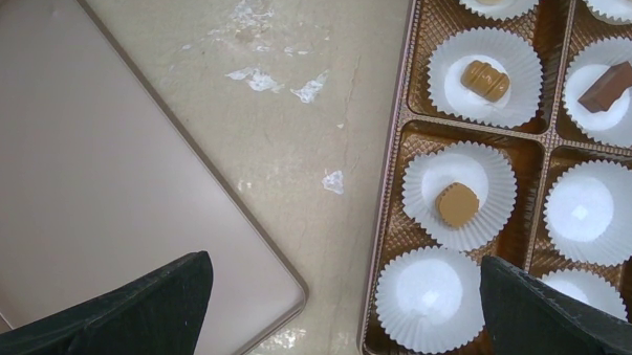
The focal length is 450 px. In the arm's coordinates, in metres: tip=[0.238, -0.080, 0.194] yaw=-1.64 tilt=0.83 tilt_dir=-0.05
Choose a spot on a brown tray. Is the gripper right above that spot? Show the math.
Brown tray: pixel (544, 146)
Where the gripper would land: (359, 220)
Gap right in the picture: about 0.118 m
Gap up in the picture: about 0.052 m
Picture right, in the arm's axes = (cos(yaw), sin(yaw)) = (cos(-1.64), sin(-1.64)) = (-0.069, -0.998)
Picture up, in the arm's axes = (-sin(yaw), cos(yaw)) = (0.998, -0.069)
Move = gap right * picture right + gap up * picture up = 0.118 * (-0.069, -0.998) + 0.052 * (0.998, -0.069) = (0.044, -0.121) m
Goal = tip + move = (0.238, -0.080) + (0.044, -0.121) = (0.282, -0.201) m
Distance to move = sqrt(0.044^2 + (-0.121)^2) = 0.129 m
Lined up (within 0.02 m)? 0.129 >= 0.02, so no
